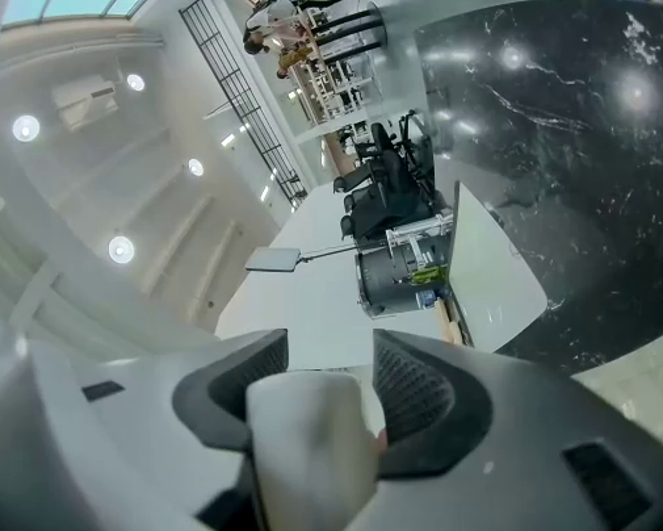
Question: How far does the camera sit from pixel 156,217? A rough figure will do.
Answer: Close to 411cm.

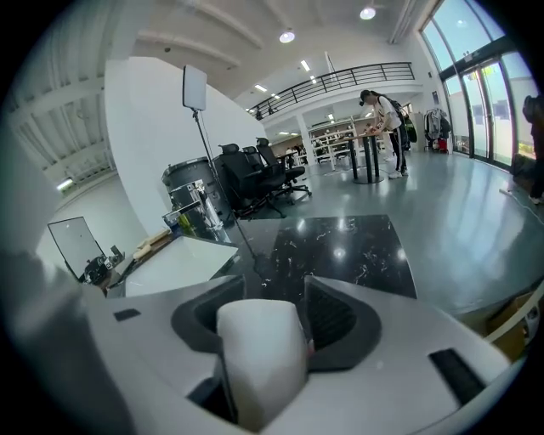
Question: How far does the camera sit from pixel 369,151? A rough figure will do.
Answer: Close to 150cm.

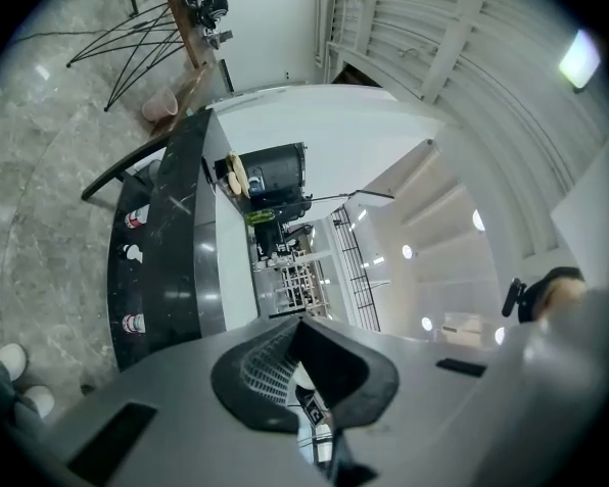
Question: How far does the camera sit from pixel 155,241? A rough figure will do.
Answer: Close to 26cm.

